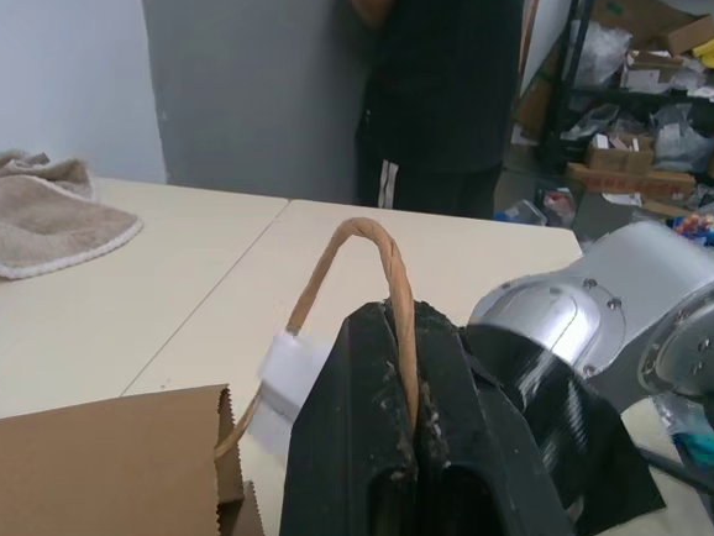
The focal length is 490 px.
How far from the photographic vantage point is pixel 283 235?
600 millimetres

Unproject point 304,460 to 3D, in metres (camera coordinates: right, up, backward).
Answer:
(-0.007, -0.024, -0.061)

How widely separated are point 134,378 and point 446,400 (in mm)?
359

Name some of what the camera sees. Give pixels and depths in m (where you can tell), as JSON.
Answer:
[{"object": "small white tag", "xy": [287, 373]}, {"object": "person", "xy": [446, 93], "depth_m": 0.868}]

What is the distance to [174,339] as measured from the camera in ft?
1.348

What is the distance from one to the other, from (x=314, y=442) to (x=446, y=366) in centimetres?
2.1

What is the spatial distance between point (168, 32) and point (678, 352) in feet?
3.260

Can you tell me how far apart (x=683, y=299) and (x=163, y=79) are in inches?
39.59

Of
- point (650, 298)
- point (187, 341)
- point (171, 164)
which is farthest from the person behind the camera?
point (171, 164)

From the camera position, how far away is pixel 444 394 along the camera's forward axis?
2.49 inches

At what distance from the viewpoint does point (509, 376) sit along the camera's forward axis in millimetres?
161

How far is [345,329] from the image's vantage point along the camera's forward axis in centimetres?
7.6

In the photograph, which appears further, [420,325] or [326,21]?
[326,21]

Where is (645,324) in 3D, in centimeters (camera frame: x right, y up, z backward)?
(10.4, -2.0, -17.7)

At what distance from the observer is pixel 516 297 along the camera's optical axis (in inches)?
7.56

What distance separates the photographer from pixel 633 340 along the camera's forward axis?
17.5 cm

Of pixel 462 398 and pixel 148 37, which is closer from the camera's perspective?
pixel 462 398

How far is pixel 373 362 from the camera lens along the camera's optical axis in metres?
0.068
